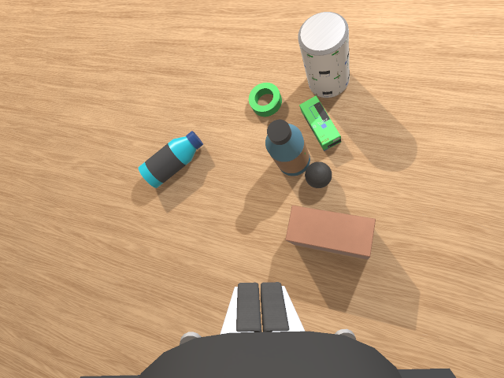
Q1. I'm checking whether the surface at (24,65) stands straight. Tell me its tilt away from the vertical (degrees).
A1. 90 deg

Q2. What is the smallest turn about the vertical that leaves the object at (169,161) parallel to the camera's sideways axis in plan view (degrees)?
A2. 35 deg

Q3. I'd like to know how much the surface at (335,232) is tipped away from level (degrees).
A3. 0 deg

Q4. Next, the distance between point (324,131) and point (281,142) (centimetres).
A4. 11cm

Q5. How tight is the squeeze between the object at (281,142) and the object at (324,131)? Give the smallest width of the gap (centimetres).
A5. 2cm

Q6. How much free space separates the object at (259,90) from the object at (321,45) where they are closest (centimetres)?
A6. 5cm

